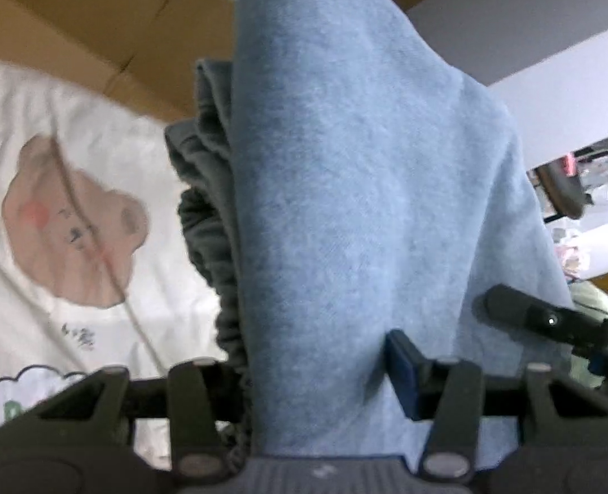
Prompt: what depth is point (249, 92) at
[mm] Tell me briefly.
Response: The distance from the camera to point (249, 92) is 111 millimetres.

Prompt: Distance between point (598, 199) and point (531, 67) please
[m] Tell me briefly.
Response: The distance from point (598, 199) to point (531, 67) is 2.057 metres.

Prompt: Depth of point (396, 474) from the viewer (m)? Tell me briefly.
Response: In camera coordinates, point (396, 474) has a depth of 0.059 metres.

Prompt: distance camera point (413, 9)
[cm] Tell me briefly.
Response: The camera sees point (413, 9) at a depth of 84.0 centimetres.

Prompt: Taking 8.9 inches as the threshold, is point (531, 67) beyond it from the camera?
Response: yes

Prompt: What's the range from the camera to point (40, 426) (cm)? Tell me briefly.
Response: In this image, the depth of point (40, 426) is roughly 6.6 centimetres.

